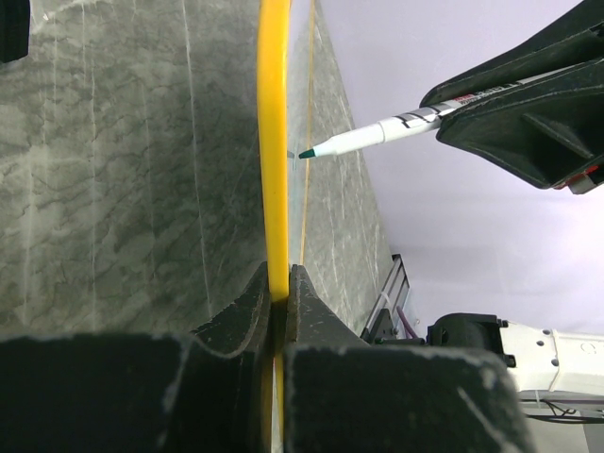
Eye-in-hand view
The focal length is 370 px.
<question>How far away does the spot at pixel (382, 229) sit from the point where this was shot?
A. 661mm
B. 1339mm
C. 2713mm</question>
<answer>A</answer>
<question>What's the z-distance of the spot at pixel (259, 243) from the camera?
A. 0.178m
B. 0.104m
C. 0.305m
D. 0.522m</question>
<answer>C</answer>
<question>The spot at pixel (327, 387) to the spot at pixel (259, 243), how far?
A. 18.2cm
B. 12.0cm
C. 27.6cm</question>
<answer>C</answer>
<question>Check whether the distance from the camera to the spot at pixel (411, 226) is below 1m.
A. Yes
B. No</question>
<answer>A</answer>
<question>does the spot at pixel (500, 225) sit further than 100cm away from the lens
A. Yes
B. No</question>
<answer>B</answer>
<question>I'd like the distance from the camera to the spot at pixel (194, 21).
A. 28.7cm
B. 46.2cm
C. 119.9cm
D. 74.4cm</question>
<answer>A</answer>
